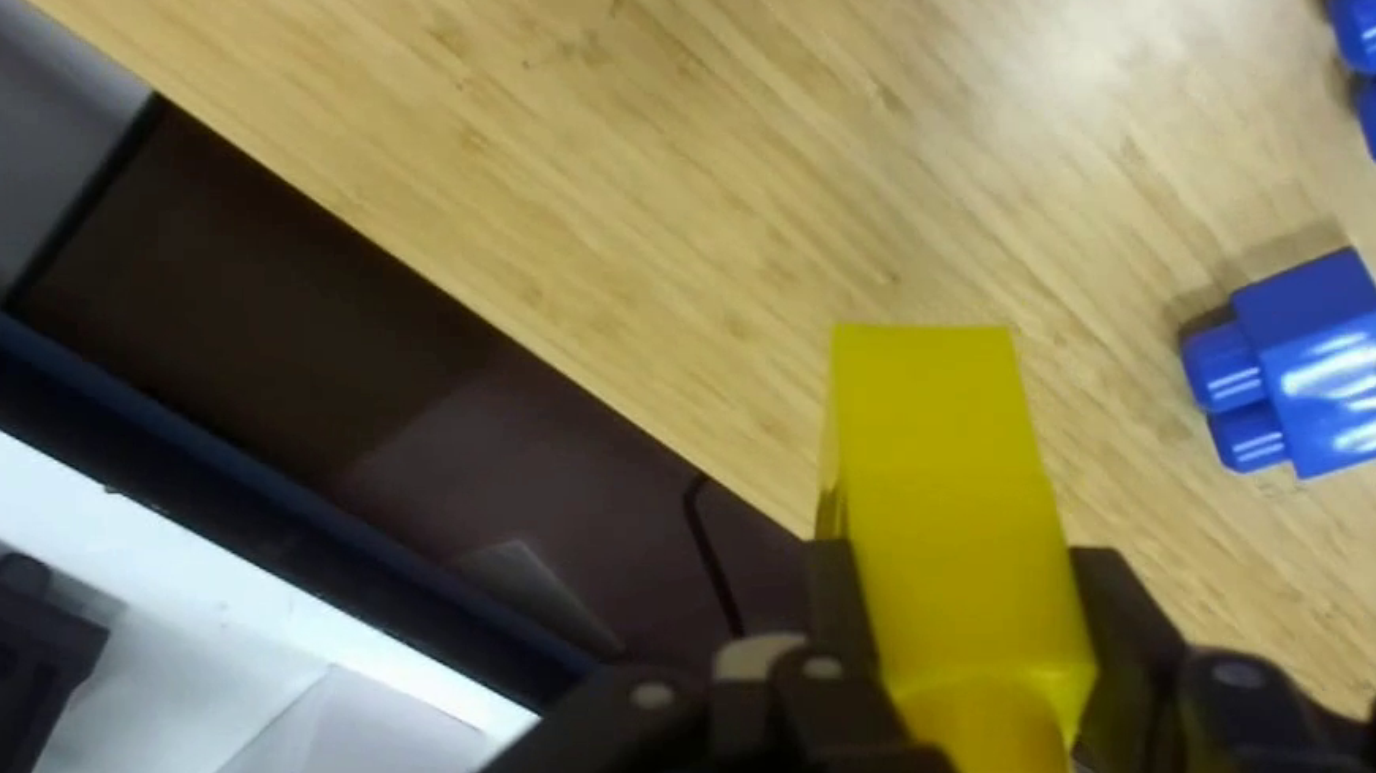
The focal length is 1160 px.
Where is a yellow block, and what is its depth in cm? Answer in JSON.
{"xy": [937, 493], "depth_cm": 16.4}
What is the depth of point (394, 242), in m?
0.368
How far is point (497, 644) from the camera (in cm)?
49.3
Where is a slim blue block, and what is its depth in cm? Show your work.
Position in the image: (1296, 370)
Opposite edges: (1266, 280), (1329, 471)
Size in the image = √((1329 − 1266)² + (471 − 280)²) = 201 px
True size ≈ 6.6 cm
Depth = focal length × true size / size in the image = 1160 × 6.6 / 201 = 38.1 cm
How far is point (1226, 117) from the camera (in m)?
0.326
